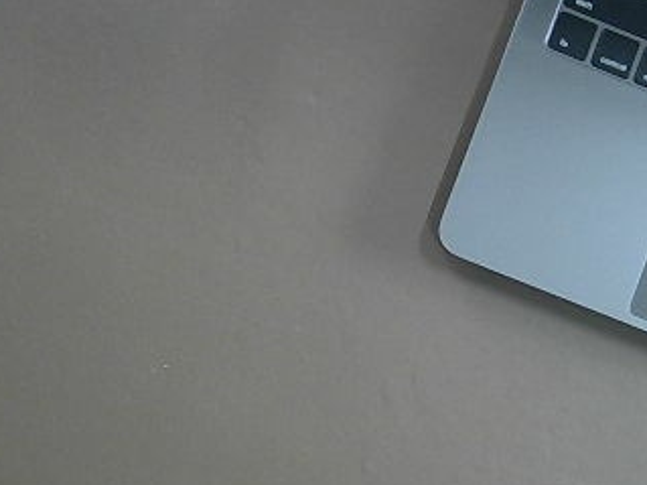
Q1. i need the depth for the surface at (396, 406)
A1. Approximately 37.7 centimeters.

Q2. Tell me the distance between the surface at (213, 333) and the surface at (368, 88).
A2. Approximately 11.7 centimeters.

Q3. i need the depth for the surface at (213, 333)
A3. Approximately 37.7 centimeters.

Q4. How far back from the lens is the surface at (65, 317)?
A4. Approximately 37.6 centimeters.

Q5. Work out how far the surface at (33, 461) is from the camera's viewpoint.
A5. Approximately 37.1 centimeters.

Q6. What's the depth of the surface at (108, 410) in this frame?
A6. Approximately 37.3 centimeters.

